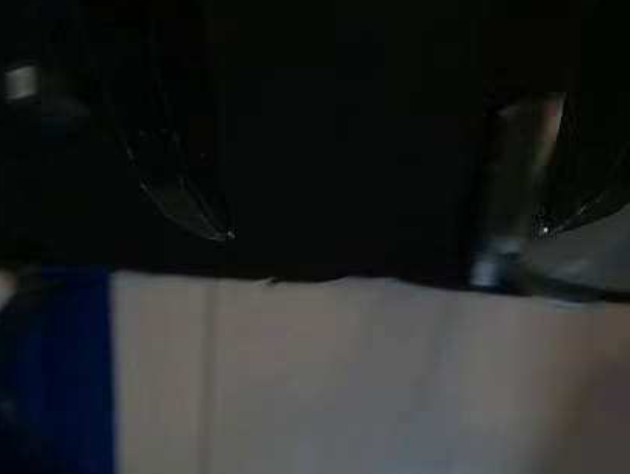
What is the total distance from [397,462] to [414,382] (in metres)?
0.092

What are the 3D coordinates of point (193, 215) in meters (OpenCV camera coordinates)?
(-0.019, -0.003, 0.095)

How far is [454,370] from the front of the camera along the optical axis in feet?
2.130

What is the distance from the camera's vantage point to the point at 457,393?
0.647 meters

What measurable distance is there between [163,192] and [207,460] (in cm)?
66.5

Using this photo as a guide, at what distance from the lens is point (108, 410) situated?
2.317 feet

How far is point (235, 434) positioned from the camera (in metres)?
0.684

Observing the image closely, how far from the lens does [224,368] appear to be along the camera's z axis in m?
0.693

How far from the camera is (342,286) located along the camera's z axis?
67.6 centimetres

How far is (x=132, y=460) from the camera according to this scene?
27.60 inches

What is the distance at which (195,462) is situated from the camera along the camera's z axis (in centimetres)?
68.9

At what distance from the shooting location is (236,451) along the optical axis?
68.2 centimetres

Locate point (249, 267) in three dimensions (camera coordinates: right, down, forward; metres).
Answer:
(-0.074, 0.035, 0.689)

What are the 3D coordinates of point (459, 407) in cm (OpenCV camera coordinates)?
(15.8, 18.6, 64.5)
